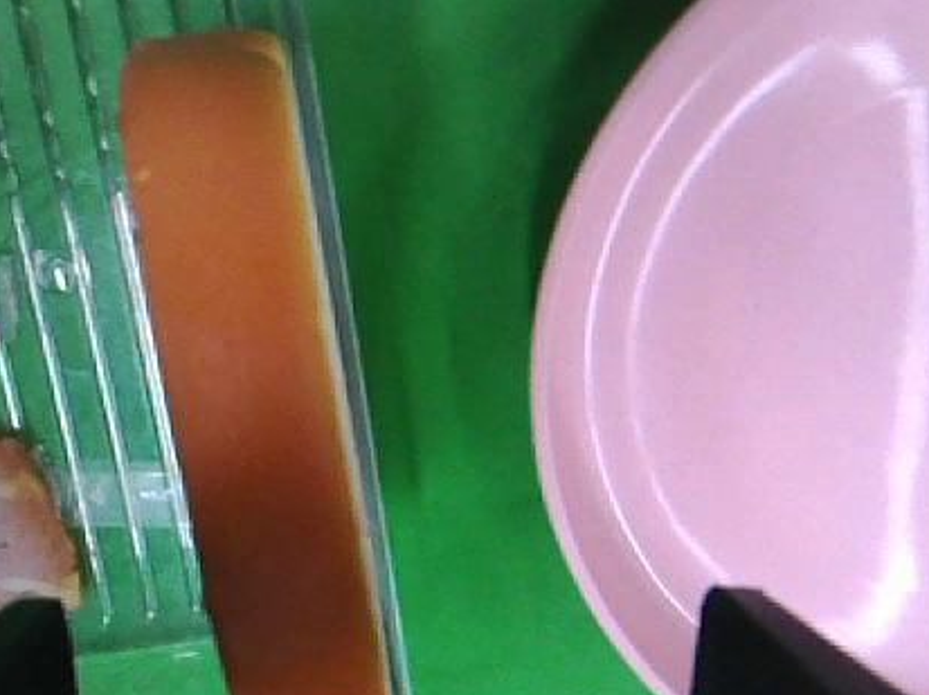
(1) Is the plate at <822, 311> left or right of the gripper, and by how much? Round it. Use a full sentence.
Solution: The arm's lateral step to align the jaws with the plate at <822, 311> is 10 centimeters to the right.
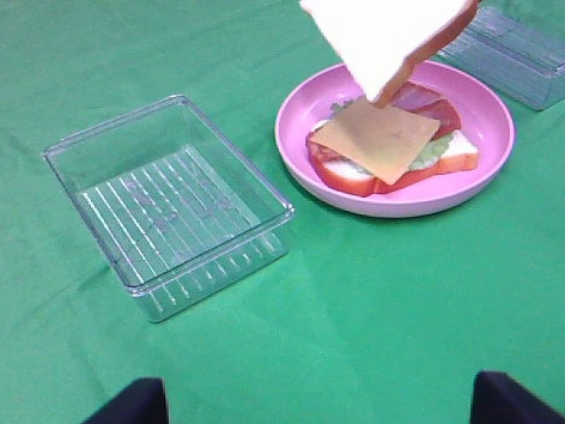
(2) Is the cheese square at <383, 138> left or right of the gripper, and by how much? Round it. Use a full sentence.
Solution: The arm's lateral step to align the jaws with the cheese square at <383, 138> is 6 centimeters to the right.
